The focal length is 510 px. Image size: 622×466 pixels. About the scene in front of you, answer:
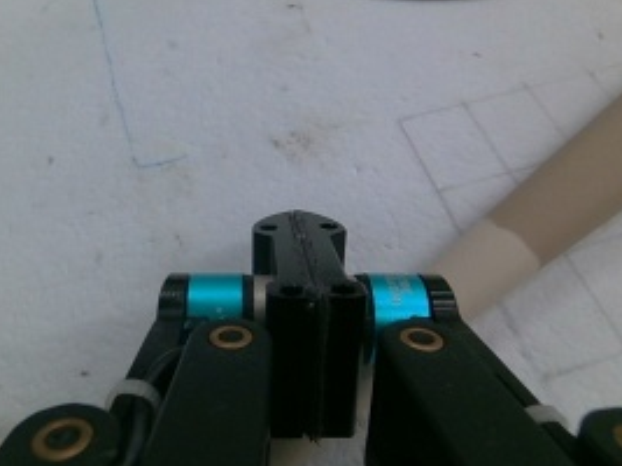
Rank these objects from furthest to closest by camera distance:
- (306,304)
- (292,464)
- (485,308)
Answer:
1. (485,308)
2. (292,464)
3. (306,304)

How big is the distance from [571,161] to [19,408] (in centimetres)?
13.8

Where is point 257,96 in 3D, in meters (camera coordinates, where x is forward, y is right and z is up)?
(0.141, -0.015, 0.038)

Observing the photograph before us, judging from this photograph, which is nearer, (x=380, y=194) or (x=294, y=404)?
(x=294, y=404)

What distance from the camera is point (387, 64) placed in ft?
0.49

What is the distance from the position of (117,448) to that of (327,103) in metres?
0.11

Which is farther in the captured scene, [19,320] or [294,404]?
[19,320]

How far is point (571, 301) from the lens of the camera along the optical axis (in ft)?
0.39

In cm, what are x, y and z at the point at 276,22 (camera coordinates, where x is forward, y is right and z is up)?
(15.7, -1.1, 6.6)

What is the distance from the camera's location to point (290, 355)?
7.2 cm

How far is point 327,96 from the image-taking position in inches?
5.63

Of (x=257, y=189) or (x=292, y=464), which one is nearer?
(x=292, y=464)

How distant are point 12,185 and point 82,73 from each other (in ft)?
0.14

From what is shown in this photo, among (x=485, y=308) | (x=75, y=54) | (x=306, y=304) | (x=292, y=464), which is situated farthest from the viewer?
(x=75, y=54)

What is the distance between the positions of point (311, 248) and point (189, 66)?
88mm

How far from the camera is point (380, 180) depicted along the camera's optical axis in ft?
0.43

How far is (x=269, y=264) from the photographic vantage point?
3.49 inches

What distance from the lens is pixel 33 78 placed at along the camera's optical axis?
13.9 centimetres

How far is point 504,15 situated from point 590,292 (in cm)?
9.2

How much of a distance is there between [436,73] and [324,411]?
0.11 metres

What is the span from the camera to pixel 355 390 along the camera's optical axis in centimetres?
7.5

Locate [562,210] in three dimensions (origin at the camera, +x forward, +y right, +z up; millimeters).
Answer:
(125, 57, 5)

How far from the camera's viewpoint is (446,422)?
0.05 metres
